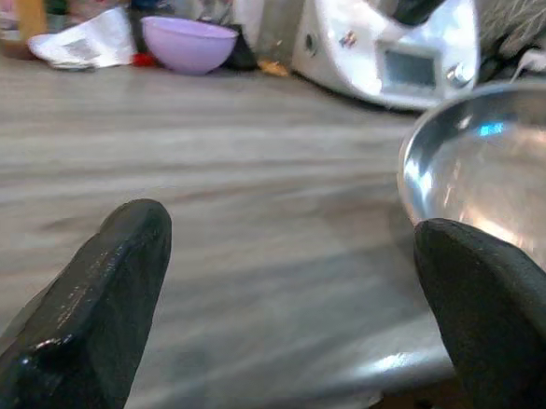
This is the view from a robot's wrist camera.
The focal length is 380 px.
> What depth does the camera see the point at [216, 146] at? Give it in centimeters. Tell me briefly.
From the lens, the point at [216, 146] is about 34.9cm away.
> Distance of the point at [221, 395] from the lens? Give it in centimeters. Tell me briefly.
The depth of the point at [221, 395] is 14.6cm.
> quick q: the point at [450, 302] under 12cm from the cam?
Yes
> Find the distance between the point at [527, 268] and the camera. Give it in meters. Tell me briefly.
Along the camera's viewing axis, the point at [527, 268] is 0.071m out.
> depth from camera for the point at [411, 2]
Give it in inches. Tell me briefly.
The camera sees the point at [411, 2] at a depth of 22.9in.
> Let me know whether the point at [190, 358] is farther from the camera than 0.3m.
No
